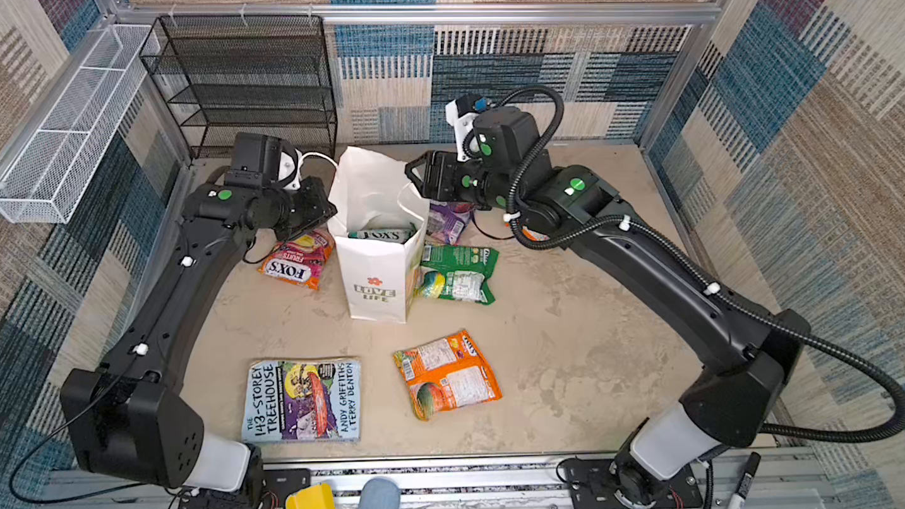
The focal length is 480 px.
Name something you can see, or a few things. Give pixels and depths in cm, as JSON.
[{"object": "large orange fruits candy bag", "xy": [447, 372], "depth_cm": 84.1}, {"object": "white wire mesh basket", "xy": [52, 178], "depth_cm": 71.8}, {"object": "treehouse paperback book", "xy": [287, 401], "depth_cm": 81.3}, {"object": "green spring tea candy bag", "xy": [453, 273], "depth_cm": 97.2}, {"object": "pink yellow Fox's candy bag", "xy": [302, 258], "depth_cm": 98.1}, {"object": "black wire shelf rack", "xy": [223, 77], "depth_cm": 110.5}]
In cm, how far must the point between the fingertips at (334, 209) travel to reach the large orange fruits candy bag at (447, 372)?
34.8
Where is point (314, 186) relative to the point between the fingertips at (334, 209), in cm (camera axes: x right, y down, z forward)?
-1.6, -3.8, -10.1
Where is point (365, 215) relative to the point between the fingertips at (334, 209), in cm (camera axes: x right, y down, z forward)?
3.9, 1.8, 21.3
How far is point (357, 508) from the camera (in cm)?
71.7
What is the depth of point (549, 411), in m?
0.830
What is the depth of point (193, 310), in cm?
47.6
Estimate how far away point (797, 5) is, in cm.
79.6
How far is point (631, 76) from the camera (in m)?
1.143
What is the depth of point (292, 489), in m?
0.741
